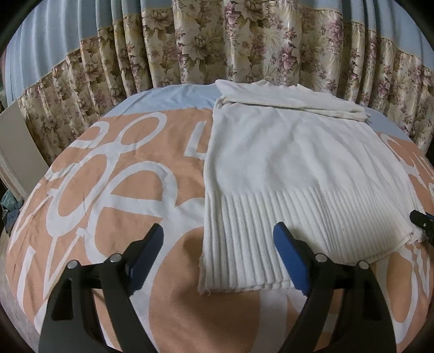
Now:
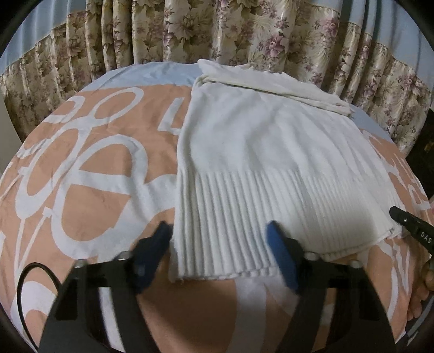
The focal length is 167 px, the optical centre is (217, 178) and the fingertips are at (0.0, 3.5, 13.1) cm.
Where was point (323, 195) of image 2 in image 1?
[342, 208]
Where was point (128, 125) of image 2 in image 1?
[155, 151]
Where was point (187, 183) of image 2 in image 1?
[214, 205]
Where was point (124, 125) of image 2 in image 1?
[152, 151]
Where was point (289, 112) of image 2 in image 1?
[307, 127]
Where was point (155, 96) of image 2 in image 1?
[178, 121]
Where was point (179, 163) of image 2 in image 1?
[206, 187]
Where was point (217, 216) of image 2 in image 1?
[241, 234]
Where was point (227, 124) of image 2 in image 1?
[249, 146]
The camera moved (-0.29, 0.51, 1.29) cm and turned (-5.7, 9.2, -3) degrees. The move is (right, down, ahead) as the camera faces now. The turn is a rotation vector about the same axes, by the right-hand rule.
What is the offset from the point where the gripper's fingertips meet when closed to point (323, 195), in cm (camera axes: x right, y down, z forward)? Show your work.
Match in image 1: (342, 208)
Lens distortion: too large to triangulate
Estimated depth ≈ 14.5 cm
Right of the camera ≈ 10.8 cm
Down from the camera ≈ 1.8 cm
From the fingertips = (right, down, depth) − fingertips = (10.8, 1.8, 14.5) − (0.0, 3.5, 13.1) = (10.8, -1.7, 1.4) cm
Between the fingers? no
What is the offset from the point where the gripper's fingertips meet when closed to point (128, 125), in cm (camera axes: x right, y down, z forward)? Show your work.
Match in image 1: (155, 151)
Lens distortion: too large to triangulate
Estimated depth ≈ 19.9 cm
Right of the camera ≈ -12.3 cm
Down from the camera ≈ -7.3 cm
From the fingertips = (right, down, depth) − fingertips = (-12.3, -7.3, 19.9) − (0.0, 3.5, 13.1) = (-12.3, -10.8, 6.8) cm
Between the fingers? no
